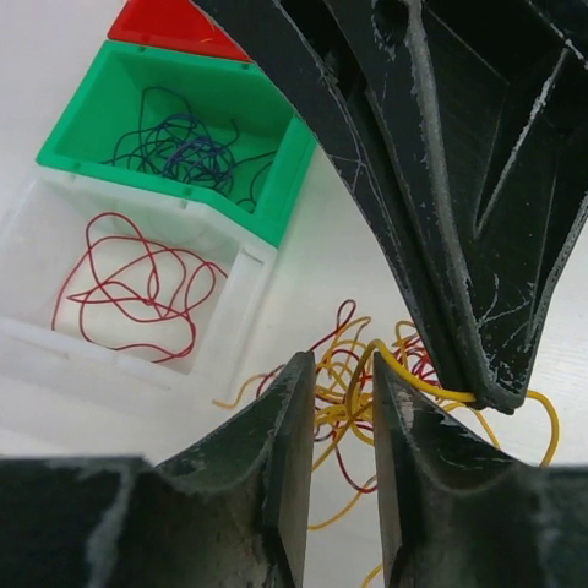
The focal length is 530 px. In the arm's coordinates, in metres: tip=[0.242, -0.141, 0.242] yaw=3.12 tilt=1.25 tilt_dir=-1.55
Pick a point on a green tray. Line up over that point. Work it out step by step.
Green tray: at (232, 94)
Going straight down, the gripper lands at: (390, 442)
Gap right in the picture ≈ -0.113 m
Gap up in the picture ≈ 0.264 m
Picture right, in the arm's axes = (cos(yaw), sin(yaw)) = (cos(3.12), sin(3.12)) = (-1.000, 0.022)
Picture up, in the arm's axes = (-sin(yaw), cos(yaw)) = (-0.022, -1.000)
Move = gap right × picture right + gap up × picture up = -0.113 × (-1.000, 0.022) + 0.264 × (-0.022, -1.000) = (0.107, -0.266) m
Goal = tip + move = (0.242, -0.141) + (0.107, -0.266) = (0.349, -0.407) m
Length of the move = √(0.107² + (-0.266)²) = 0.287 m
Lined up before the move (within 0.02 m)? 0.287 ≥ 0.02, so no
